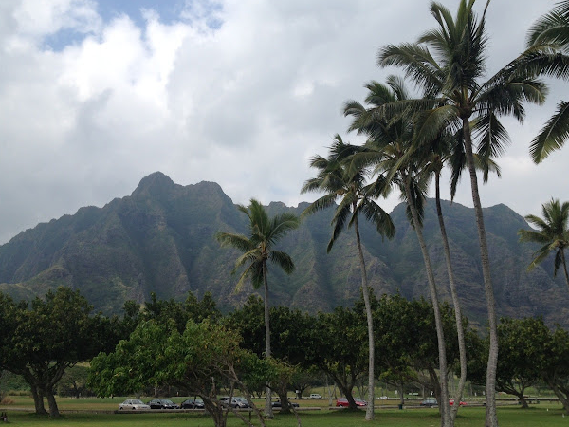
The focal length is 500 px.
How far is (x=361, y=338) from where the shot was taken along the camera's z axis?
38761mm

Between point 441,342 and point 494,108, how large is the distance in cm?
1158

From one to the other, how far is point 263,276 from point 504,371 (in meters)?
25.6

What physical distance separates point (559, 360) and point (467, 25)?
3442cm

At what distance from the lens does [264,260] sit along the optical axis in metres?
36.4

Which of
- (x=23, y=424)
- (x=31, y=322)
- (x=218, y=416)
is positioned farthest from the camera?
(x=31, y=322)

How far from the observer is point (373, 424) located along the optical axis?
98.0ft

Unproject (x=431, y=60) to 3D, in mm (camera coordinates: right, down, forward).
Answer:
(6164, -6442, 20918)

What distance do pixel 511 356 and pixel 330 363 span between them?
15.3 meters

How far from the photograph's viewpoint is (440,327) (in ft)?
82.3

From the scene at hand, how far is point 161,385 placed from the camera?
77.6ft

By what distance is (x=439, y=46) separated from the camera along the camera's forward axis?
20186 millimetres

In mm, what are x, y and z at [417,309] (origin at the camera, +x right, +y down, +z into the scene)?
(9901, 7157, 36829)

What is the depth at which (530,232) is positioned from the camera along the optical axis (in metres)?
38.9

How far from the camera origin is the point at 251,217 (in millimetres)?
36767

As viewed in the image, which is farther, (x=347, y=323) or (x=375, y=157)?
(x=347, y=323)

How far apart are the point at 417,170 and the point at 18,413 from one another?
40658 millimetres

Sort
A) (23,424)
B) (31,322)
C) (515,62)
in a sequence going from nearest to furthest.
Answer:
(515,62), (23,424), (31,322)

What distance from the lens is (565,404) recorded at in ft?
141

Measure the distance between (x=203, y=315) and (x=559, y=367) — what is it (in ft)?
104

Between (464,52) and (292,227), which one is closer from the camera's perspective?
(464,52)

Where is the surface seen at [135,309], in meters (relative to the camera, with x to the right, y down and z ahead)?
(-13.83, 8.92, 45.74)

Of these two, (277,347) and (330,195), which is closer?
(330,195)
